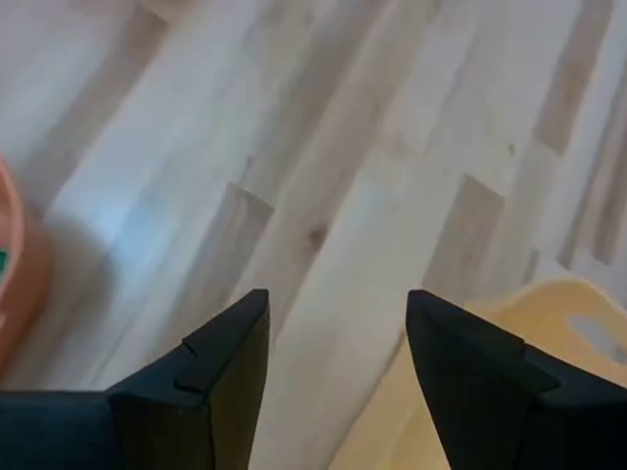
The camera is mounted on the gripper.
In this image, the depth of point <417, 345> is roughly 3.9 inches.
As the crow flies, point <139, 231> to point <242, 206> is 2.9 inches.
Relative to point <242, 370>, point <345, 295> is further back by 9.8 inches.
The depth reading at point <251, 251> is 12.1 inches.
